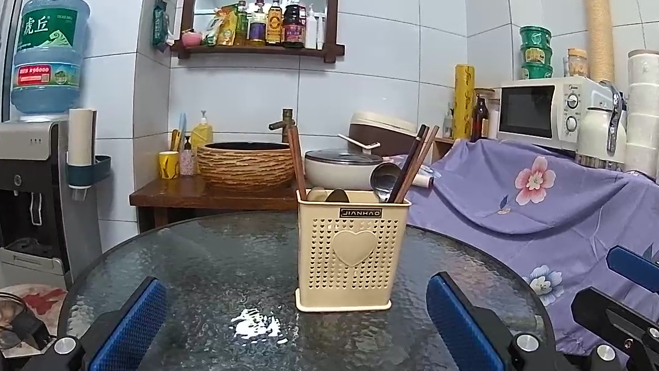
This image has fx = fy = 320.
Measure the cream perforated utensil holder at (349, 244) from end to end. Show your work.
Real size ≈ 16.7 cm
Edge pixels: (351, 309), (354, 190)
Size in pixels = sqrt((354 - 351)^2 + (309 - 190)^2) = 119 px
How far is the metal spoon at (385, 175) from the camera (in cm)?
44.8
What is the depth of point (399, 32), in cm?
141.3
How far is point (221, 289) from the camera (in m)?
0.469
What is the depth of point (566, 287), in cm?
56.4
